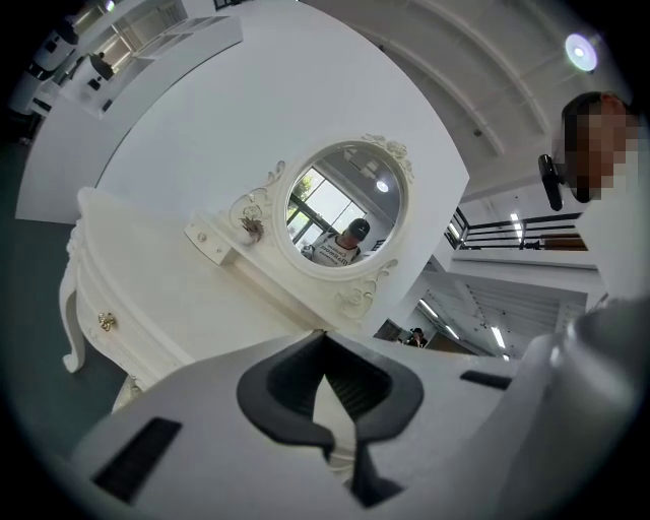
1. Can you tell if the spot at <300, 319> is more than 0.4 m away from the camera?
yes
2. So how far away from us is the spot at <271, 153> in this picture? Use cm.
It's 50.9 cm away.
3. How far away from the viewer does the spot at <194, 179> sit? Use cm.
Its depth is about 47.8 cm.
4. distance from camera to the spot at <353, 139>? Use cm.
Roughly 54.5 cm.
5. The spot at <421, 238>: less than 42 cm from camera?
no
